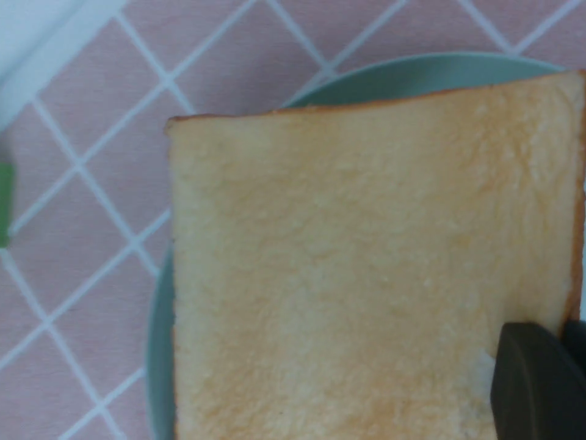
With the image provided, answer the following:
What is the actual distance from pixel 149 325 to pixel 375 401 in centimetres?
10.3

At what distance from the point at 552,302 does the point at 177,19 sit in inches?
6.90

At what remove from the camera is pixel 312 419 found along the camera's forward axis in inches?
4.65

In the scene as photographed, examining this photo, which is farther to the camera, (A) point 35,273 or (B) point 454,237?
(A) point 35,273

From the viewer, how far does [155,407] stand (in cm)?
19.2

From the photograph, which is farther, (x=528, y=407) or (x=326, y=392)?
(x=326, y=392)

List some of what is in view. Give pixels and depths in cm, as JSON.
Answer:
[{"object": "slice", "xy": [364, 256], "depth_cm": 11.5}]

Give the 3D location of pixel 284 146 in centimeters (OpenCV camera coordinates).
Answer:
(-0.2, -1.6, 11.8)

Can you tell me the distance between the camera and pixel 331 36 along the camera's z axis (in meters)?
0.201

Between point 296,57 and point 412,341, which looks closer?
point 412,341

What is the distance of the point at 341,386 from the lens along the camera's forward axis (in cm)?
11.7

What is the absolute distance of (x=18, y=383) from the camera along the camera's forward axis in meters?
0.223

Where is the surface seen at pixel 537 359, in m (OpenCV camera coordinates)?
(0.043, 0.024, 0.094)

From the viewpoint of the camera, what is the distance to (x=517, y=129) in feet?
0.348

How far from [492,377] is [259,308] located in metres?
0.052

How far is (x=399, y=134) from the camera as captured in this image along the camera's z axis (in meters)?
0.113

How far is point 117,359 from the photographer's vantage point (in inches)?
8.32

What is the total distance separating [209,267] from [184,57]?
12.1 centimetres
